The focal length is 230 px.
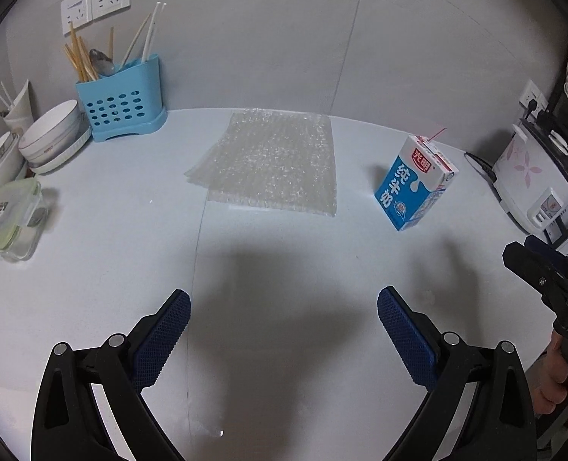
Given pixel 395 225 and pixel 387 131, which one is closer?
pixel 395 225

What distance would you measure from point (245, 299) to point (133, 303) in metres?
0.12

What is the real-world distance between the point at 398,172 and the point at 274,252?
0.18 m

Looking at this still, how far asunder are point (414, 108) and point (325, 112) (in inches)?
7.90

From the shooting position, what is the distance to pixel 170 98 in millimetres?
363

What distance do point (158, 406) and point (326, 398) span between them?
15.1 cm

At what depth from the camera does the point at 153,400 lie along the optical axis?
142mm

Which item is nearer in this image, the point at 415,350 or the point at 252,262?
the point at 415,350

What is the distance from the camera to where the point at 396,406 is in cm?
16.2

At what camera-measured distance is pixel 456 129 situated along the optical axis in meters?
0.43

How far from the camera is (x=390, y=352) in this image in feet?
0.64

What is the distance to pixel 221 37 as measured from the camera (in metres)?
0.28

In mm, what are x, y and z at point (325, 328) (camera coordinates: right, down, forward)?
(39, 92, 205)

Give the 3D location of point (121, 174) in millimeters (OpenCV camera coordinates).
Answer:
(-243, -84, 282)

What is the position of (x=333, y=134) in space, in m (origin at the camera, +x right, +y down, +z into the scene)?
(0.089, -0.173, 0.391)

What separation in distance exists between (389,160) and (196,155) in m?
0.32

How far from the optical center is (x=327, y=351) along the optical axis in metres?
0.19

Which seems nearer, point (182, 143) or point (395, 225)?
point (395, 225)

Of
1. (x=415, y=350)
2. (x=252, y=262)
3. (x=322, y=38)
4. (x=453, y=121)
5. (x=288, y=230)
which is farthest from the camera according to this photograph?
(x=453, y=121)

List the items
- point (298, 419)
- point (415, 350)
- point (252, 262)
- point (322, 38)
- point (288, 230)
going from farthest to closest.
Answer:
point (322, 38), point (288, 230), point (252, 262), point (298, 419), point (415, 350)

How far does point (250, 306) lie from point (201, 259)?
0.07 m

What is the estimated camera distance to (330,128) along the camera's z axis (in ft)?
1.31

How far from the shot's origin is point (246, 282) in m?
0.22
